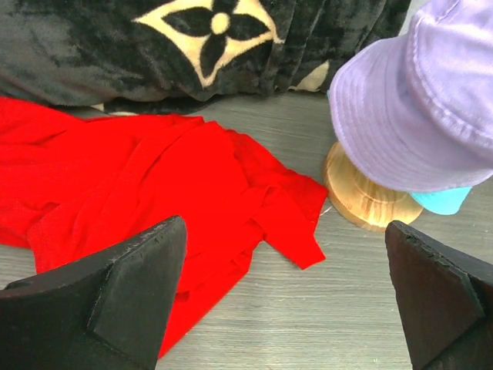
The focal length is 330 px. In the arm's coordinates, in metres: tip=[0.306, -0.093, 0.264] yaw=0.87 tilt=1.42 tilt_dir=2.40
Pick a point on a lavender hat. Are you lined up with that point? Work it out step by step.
Lavender hat: at (472, 98)
Where the gripper would land, going straight down: (228, 320)
Offset right in the picture ≈ 0.100 m
Offset up in the picture ≈ 0.077 m
Picture right, in the arm's axes = (cos(yaw), sin(yaw)) = (cos(0.87), sin(0.87)) = (0.645, 0.764)
Picture up, in the arm's axes = (-sin(yaw), cos(yaw)) = (-0.764, 0.645)
Move = offset right × picture right + offset up × picture up = 0.100 × (0.645, 0.764) + 0.077 × (-0.764, 0.645) = (0.006, 0.126) m
New position = tip + move = (0.306, -0.093) + (0.006, 0.126) = (0.312, 0.033) m
Distance to move = √(0.006² + 0.126²) = 0.126 m
Lined up (within 0.02 m)? 0.126 ≥ 0.02, so no
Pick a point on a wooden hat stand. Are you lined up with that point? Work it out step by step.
Wooden hat stand: at (370, 204)
Where the gripper would land, going straight down: (228, 320)
Offset right in the picture ≈ 0.168 m
Offset up in the picture ≈ 0.145 m
Picture right, in the arm's axes = (cos(yaw), sin(yaw)) = (cos(0.87), sin(0.87)) = (0.645, 0.764)
Picture up, in the arm's axes = (-sin(yaw), cos(yaw)) = (-0.764, 0.645)
Move = offset right × picture right + offset up × picture up = 0.168 × (0.645, 0.764) + 0.145 × (-0.764, 0.645) = (-0.002, 0.222) m
New position = tip + move = (0.306, -0.093) + (-0.002, 0.222) = (0.304, 0.129) m
Distance to move = √((-0.002)² + 0.222²) = 0.222 m
Lined up (within 0.02 m)? 0.222 ≥ 0.02, so no
